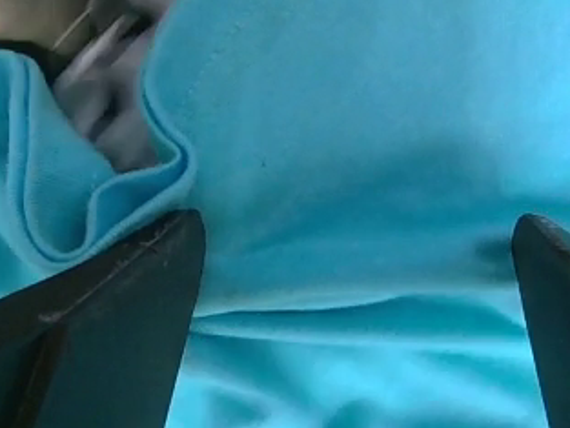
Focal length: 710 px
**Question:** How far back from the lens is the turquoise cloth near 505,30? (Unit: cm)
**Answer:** Roughly 14.4 centimetres from the viewpoint.

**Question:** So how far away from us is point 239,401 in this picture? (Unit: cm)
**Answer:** 16.6 centimetres, roughly.

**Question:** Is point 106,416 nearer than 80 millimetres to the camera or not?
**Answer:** Nope.

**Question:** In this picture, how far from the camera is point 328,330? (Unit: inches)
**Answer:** It's about 6.3 inches away.

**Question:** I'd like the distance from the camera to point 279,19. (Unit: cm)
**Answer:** About 14.0 centimetres.

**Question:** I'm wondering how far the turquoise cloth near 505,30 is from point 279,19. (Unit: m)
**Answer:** Around 0.048 metres, point to point.

